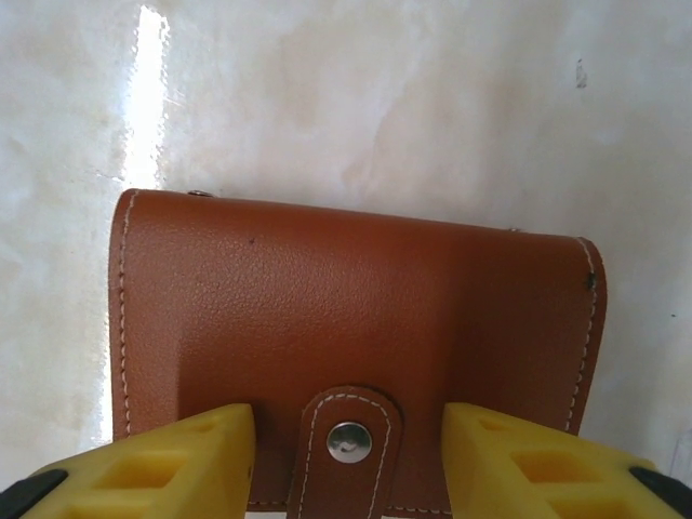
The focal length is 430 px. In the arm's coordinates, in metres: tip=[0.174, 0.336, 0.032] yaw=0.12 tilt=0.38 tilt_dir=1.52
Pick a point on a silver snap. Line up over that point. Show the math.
Silver snap: at (348, 441)
Going straight down, the gripper lands at: (349, 424)
Gap right in the image: about 0.000 m
Gap up in the image: about -0.002 m
Image right, in the arm's axes = (cos(yaw), sin(yaw)) = (cos(0.12), sin(0.12)) = (0.993, 0.120)
Image up, in the arm's axes = (-sin(yaw), cos(yaw)) = (-0.120, 0.993)
Move = gap right * image right + gap up * image up = 0.000 * (0.993, 0.120) + (-0.002) * (-0.120, 0.993) = (0.000, -0.002) m
Goal = tip + move = (0.174, 0.336) + (0.000, -0.002) = (0.174, 0.334) m
Distance to move = sqrt(0.000^2 + (-0.002)^2) = 0.002 m
Lined up to begin with (within 0.02 m)? 0.002 < 0.02, so yes
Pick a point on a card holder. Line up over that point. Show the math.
Card holder: at (357, 314)
Going straight down, the gripper lands at: (349, 424)
Gap right in the image: about 0.002 m
Gap up in the image: about 0.025 m
Image right, in the arm's axes = (cos(yaw), sin(yaw)) = (cos(0.12), sin(0.12)) = (0.993, 0.120)
Image up, in the arm's axes = (-sin(yaw), cos(yaw)) = (-0.120, 0.993)
Move = gap right * image right + gap up * image up = 0.002 * (0.993, 0.120) + 0.025 * (-0.120, 0.993) = (-0.001, 0.025) m
Goal = tip + move = (0.174, 0.336) + (-0.001, 0.025) = (0.173, 0.361) m
Distance to move = sqrt((-0.001)^2 + 0.025^2) = 0.025 m
Lined up to begin with (within 0.02 m)? 0.025 >= 0.02, so no
